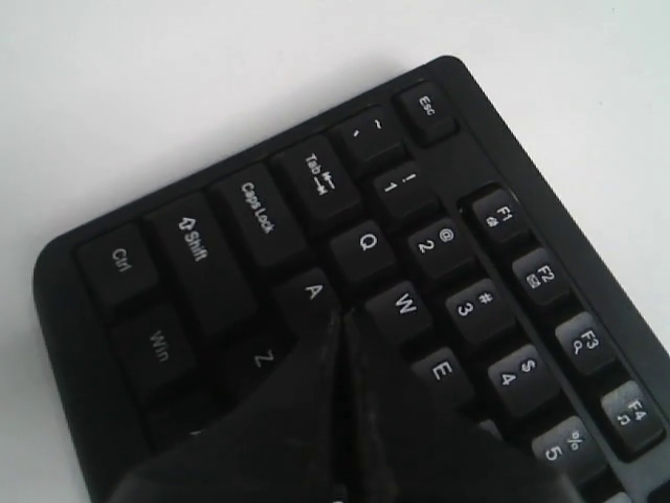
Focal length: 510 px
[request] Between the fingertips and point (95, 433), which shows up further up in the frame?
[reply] the fingertips
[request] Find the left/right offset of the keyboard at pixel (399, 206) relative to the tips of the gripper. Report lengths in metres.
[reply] 0.017m to the right
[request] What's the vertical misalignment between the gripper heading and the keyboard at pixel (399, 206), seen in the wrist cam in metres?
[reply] 0.031m up
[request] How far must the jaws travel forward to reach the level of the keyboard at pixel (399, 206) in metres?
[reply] 0.034m
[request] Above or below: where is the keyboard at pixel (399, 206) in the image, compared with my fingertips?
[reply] above
